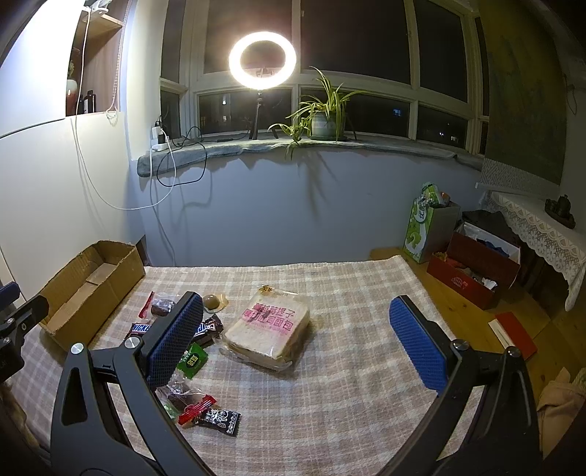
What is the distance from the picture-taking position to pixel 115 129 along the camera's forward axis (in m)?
0.55

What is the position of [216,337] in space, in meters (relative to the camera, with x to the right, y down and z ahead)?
(-0.109, 0.148, 0.279)

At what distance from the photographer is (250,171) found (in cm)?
75.2

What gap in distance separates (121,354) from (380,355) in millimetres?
289

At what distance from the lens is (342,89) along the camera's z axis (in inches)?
50.61

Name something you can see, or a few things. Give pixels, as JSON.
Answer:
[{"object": "black-wrapped candy", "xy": [219, 419]}]

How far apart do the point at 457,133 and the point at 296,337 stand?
2090 millimetres

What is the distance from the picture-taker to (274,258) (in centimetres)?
91.0

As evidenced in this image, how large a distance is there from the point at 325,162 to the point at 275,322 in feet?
2.03

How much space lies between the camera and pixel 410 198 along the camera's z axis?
0.84 m

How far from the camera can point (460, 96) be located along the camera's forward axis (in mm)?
1271

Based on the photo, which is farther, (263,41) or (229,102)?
(229,102)

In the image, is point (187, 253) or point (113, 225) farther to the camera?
point (187, 253)

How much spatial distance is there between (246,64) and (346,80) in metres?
0.86

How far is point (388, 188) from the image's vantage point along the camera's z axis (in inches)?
32.04

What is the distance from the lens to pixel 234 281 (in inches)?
15.53

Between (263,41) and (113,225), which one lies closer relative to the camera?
(113,225)

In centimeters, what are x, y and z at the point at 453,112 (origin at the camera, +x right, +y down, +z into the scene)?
(133.0, -99.0, 133.7)
